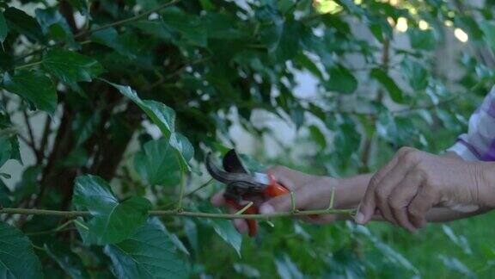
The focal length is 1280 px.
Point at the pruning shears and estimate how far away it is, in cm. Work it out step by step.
Location: (243, 184)
Edges: (208, 154), (274, 196)
Apparent size = sqrt((274 - 208)**2 + (196 - 154)**2) = 78 px
Actual size ~ 10.6 cm
Distance = focal length * actual size / apparent size = 1280 * 10.6 / 78 = 173.9 cm
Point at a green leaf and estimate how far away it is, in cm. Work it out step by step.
Location: (162, 123)
Edges: (109, 82), (192, 158)
Apparent size = sqrt((192 - 109)**2 + (158 - 82)**2) = 113 px
Actual size ~ 12.7 cm
Distance = focal length * actual size / apparent size = 1280 * 12.7 / 113 = 143.9 cm
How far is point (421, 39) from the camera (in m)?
2.274
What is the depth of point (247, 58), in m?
2.076
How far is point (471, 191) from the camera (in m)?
1.598
